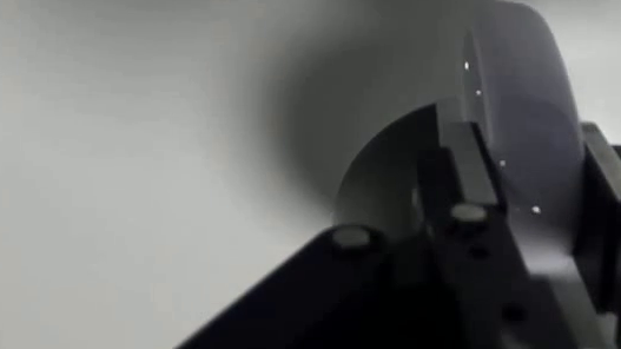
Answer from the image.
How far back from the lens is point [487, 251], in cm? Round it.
about 11 cm
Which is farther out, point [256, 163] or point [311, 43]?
point [256, 163]
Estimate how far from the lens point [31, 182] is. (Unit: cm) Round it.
about 31 cm
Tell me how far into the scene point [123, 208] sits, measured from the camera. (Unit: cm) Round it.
about 31 cm
